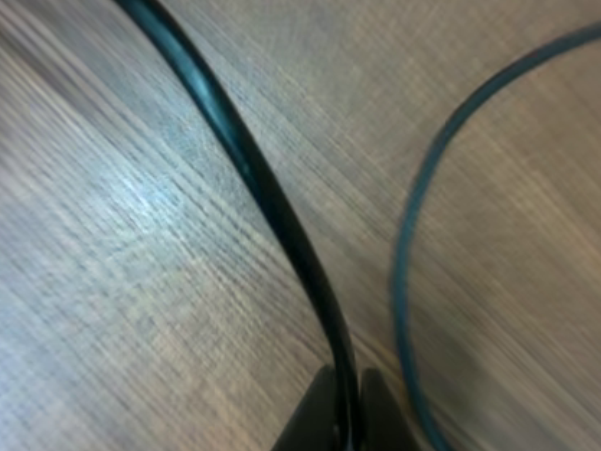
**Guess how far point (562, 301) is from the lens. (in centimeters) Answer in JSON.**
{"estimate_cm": 13.9}

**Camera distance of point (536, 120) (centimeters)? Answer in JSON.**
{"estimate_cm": 14.3}

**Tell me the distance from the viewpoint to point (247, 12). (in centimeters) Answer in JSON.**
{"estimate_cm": 13.9}

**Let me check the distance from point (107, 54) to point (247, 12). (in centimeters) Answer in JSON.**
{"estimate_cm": 4.1}

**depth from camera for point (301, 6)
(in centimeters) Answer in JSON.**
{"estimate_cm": 14.1}

